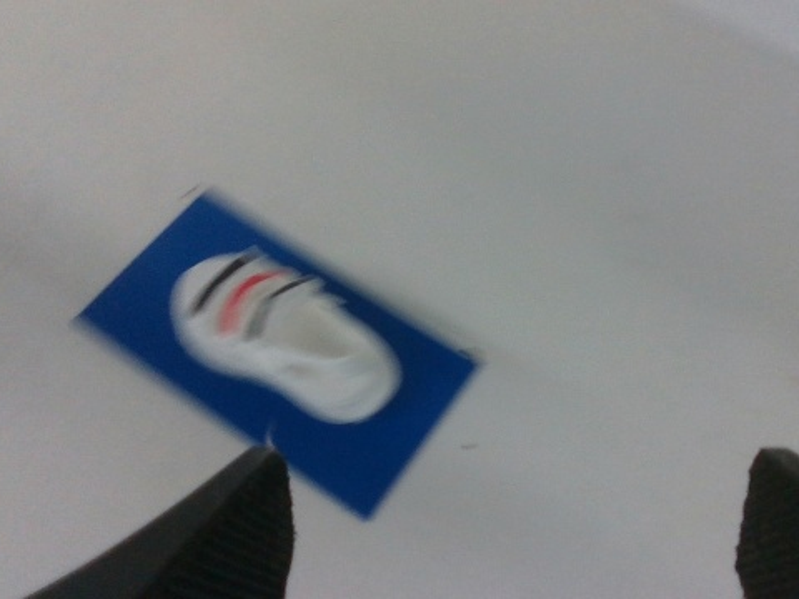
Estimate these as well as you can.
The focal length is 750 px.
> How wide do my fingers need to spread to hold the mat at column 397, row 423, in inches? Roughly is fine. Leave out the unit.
4
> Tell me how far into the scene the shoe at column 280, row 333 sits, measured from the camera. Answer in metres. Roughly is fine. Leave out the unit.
0.36
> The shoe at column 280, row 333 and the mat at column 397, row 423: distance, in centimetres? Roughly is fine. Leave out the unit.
8
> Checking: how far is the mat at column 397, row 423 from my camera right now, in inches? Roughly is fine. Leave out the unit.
15
